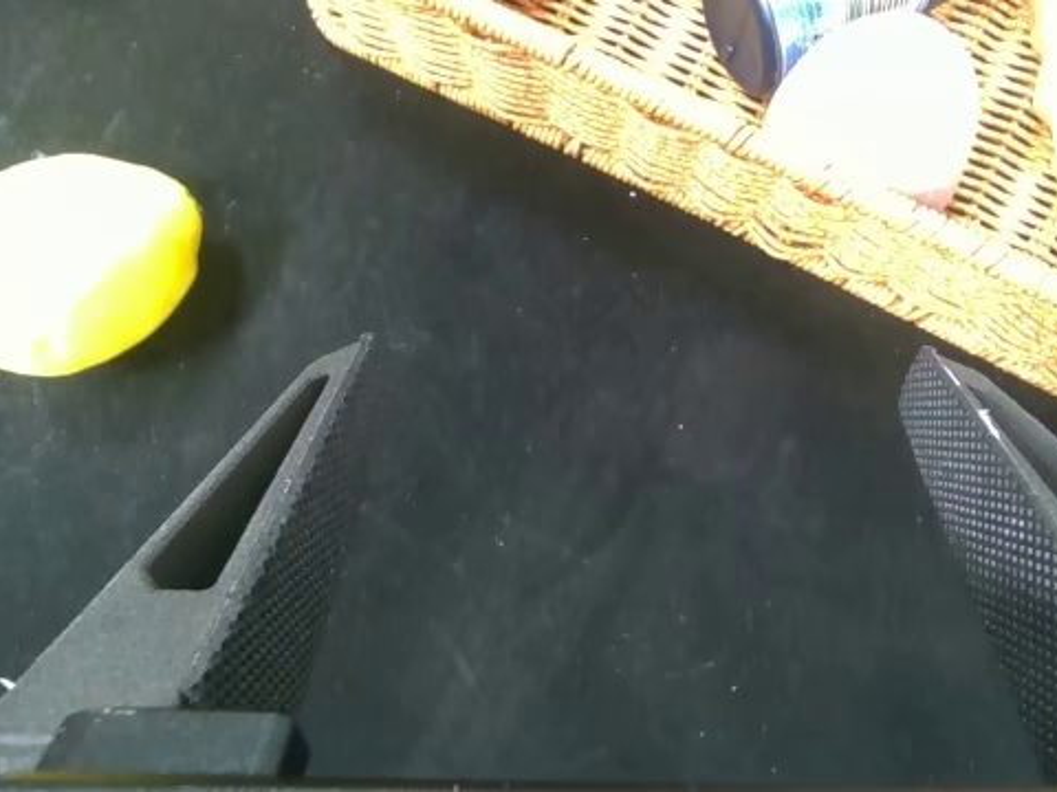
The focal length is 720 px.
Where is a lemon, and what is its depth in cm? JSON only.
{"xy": [58, 249], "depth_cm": 22.6}
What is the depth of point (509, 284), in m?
0.269
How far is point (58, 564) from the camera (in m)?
0.260
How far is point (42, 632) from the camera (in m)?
0.256
